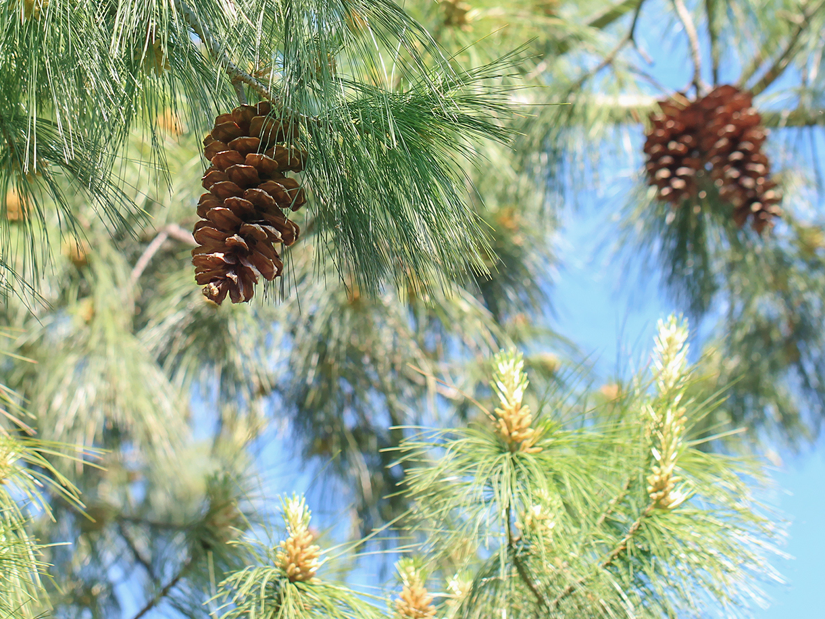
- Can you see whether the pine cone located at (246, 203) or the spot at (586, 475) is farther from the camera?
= spot at (586, 475)
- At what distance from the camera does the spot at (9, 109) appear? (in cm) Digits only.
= 154.5
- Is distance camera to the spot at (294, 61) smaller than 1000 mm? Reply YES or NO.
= NO.
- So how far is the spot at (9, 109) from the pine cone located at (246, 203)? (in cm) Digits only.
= 24.9
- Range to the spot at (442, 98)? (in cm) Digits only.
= 147.0
